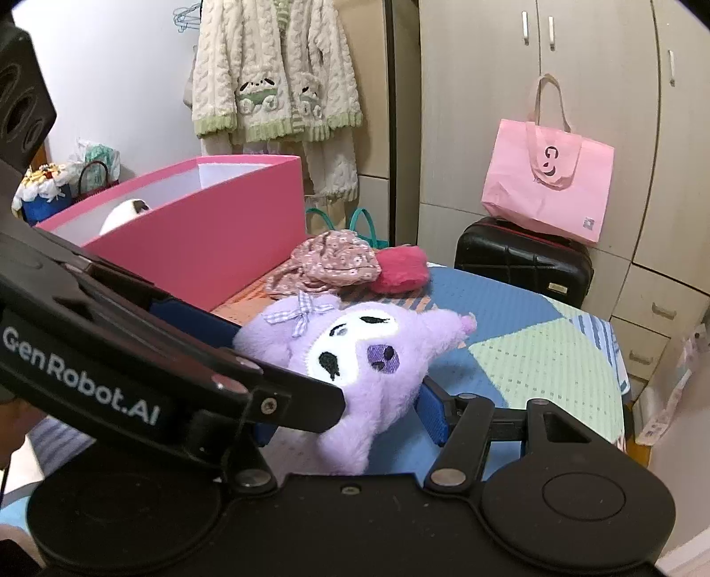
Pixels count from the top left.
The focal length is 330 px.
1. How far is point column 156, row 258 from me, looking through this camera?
22.1 cm.
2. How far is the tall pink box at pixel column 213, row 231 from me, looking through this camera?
26.4 cm.
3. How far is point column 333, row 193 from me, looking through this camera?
121.1 cm.
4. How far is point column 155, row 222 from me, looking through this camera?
21.0 cm.
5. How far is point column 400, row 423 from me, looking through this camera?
18.7 cm.
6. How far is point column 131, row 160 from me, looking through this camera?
109.1 cm.
